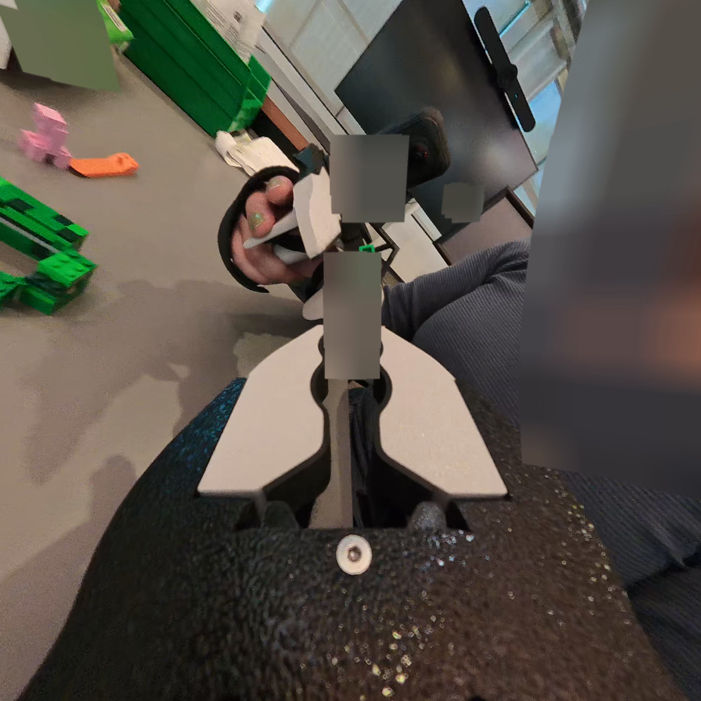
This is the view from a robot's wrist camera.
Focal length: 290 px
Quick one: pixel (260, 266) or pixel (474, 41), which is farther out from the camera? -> pixel (474, 41)
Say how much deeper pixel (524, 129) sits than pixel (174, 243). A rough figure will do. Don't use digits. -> eighty-four inches
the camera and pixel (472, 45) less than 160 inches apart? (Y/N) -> Y
